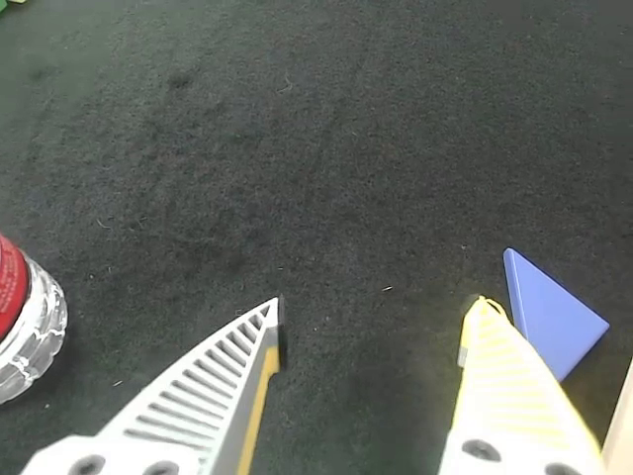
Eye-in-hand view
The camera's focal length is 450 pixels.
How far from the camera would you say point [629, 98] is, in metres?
0.252 metres
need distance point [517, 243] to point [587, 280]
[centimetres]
3.1 centimetres
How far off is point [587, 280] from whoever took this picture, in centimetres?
19.1 centimetres
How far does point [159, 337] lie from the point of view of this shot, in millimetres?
182 millimetres
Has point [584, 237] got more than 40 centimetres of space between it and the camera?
no
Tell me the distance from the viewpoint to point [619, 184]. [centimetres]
21.9 centimetres
